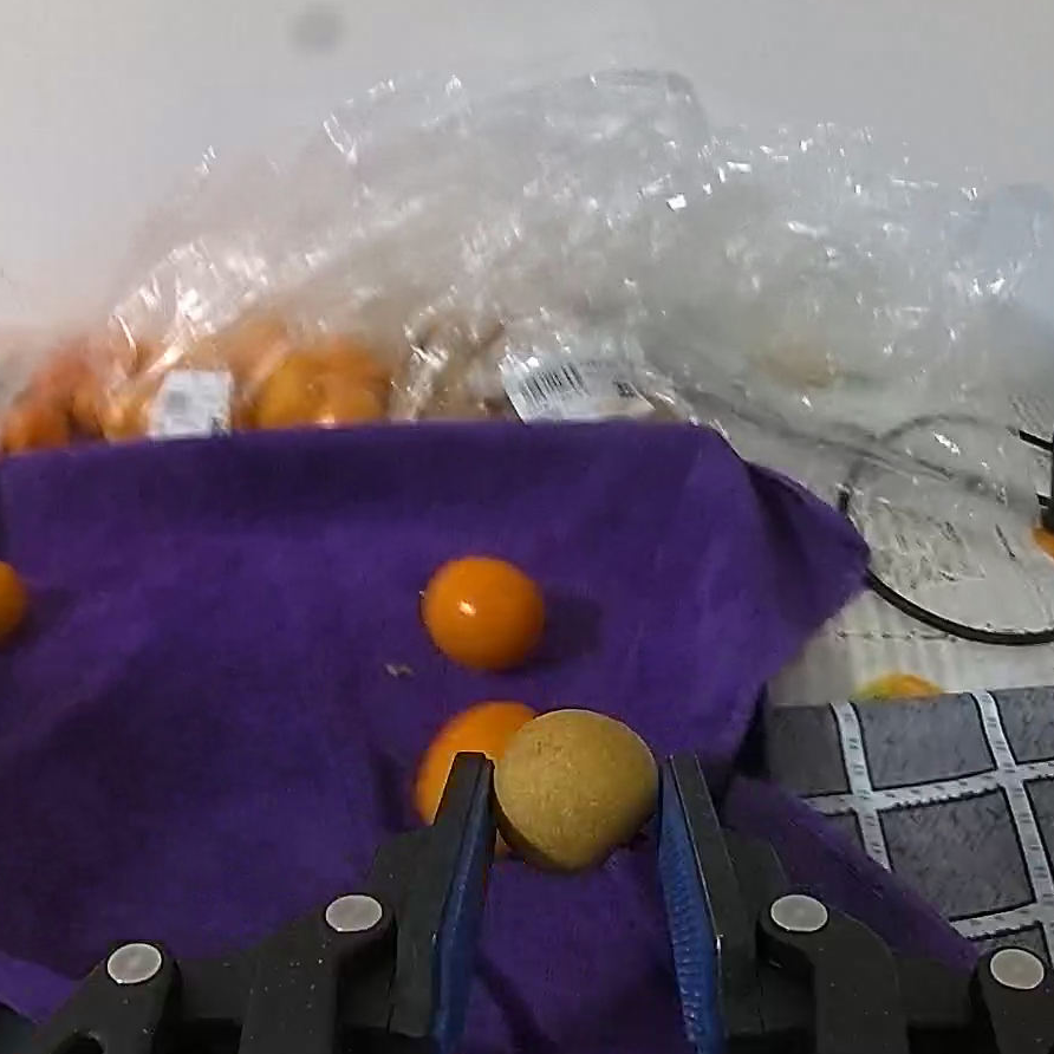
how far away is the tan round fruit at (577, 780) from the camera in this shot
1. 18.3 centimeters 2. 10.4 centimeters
2
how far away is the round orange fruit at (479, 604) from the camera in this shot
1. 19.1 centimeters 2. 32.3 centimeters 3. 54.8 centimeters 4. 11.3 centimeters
1
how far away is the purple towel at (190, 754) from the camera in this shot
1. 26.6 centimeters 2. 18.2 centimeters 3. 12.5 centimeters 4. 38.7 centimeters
2
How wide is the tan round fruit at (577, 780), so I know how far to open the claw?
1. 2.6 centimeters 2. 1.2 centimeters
1
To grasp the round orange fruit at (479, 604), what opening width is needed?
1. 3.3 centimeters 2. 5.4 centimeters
1
